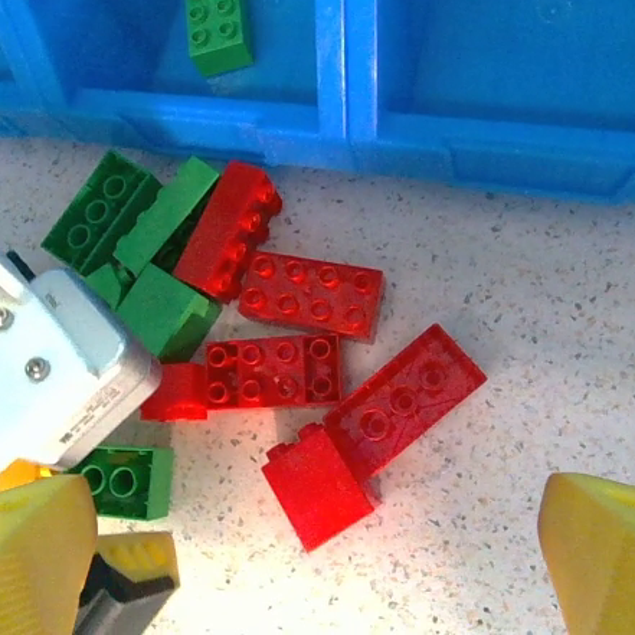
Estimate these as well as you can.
| the green eight-stud brick offset from the fingertips along pointing direction (mm) | 279 |
| fingertip aim correction toward the green eight-stud brick (mm) | 53 left, 75 up |
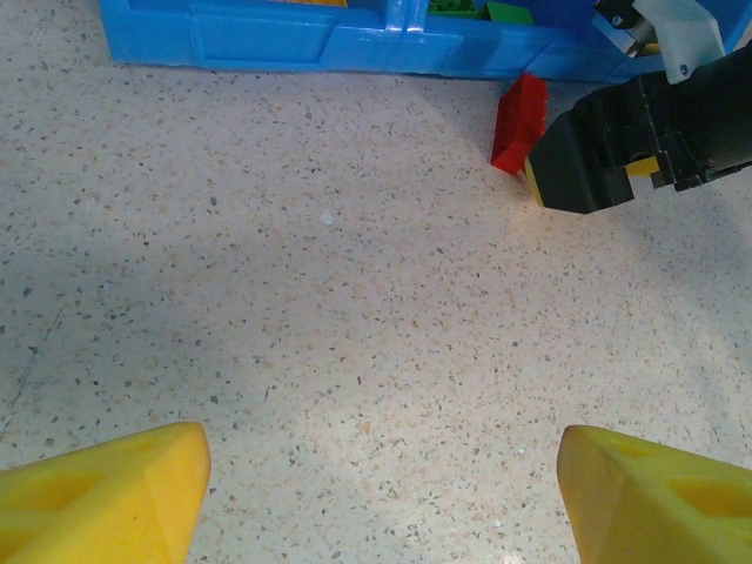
| the blue bin @ <293, 42> offset from the fingertips along pointing direction (mm) | 213 |
| fingertip aim correction toward the blue bin @ <293, 42> (mm) | 51 left, 76 up |
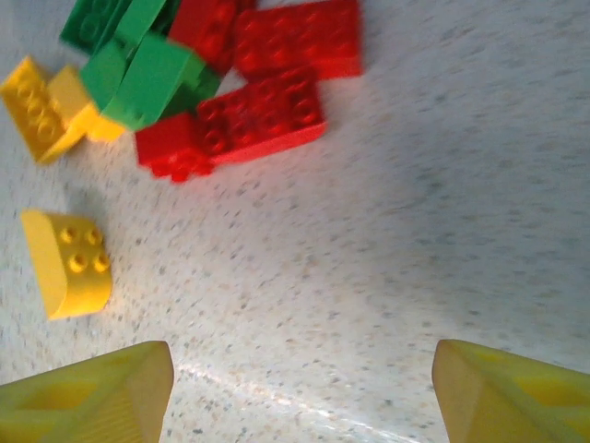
| the red brick @ <263, 118> offset from the fingertips along pointing direction (mm) | 109 |
| fingertip aim correction toward the red brick @ <263, 118> (mm) | 18 left, 42 up |
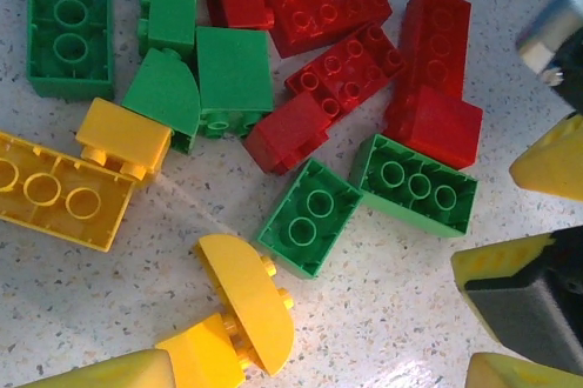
| the yellow curved lego @ <245, 300> offset from the fingertips along pointing direction (mm) | 81 |
